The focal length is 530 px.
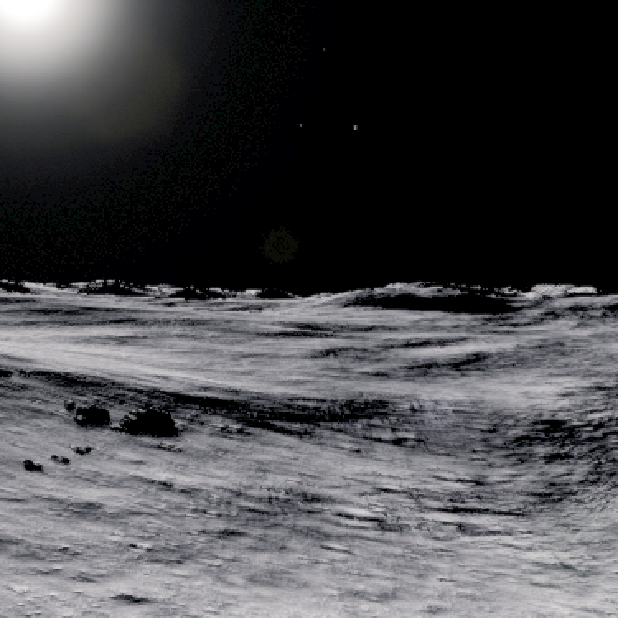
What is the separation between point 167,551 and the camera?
36.3 ft

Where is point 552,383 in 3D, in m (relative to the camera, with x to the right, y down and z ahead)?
(26.41, 8.19, 54.83)

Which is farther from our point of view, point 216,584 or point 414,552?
point 414,552

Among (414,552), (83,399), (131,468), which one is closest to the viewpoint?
(414,552)

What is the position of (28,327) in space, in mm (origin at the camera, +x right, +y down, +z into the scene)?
(-40950, 2996, 81237)

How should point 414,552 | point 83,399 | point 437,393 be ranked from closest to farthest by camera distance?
point 414,552 < point 83,399 < point 437,393

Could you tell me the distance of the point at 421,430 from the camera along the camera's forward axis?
33.2 metres

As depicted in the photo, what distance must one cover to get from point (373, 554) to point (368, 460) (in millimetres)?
12384

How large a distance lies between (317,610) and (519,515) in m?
13.8

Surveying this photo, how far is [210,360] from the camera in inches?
2227

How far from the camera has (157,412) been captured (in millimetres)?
24576

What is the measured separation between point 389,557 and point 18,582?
883cm

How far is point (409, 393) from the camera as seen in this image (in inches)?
1801

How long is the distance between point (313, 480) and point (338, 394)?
829 inches

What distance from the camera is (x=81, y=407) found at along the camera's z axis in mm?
22553

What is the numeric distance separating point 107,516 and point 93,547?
213 centimetres

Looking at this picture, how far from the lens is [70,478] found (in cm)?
1466

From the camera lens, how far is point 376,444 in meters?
29.3

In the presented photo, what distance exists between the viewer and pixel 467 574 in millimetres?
13467

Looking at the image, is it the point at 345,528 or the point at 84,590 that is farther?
the point at 345,528

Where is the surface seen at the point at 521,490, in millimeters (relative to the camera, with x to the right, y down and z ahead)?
(10057, 8612, 23969)

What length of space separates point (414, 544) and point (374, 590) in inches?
187

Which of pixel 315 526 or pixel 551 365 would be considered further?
pixel 551 365
